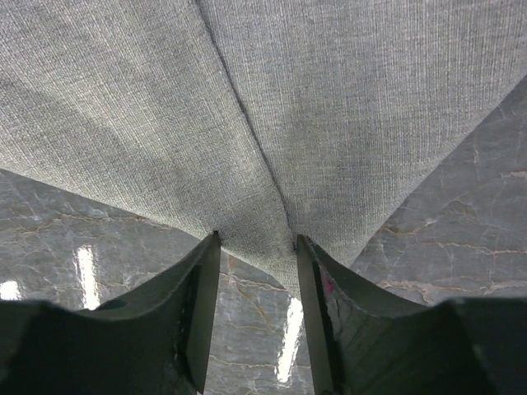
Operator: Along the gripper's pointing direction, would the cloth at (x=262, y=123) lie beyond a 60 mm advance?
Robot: No
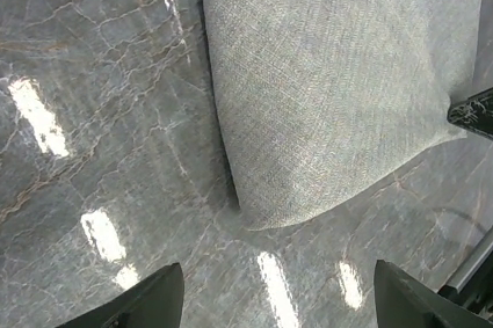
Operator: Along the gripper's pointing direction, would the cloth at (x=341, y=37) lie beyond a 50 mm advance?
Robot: Yes
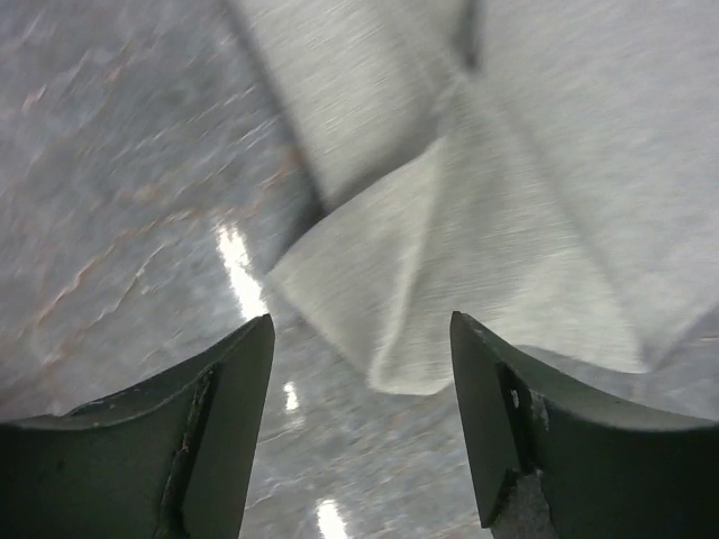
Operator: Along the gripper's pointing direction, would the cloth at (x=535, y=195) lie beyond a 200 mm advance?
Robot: No
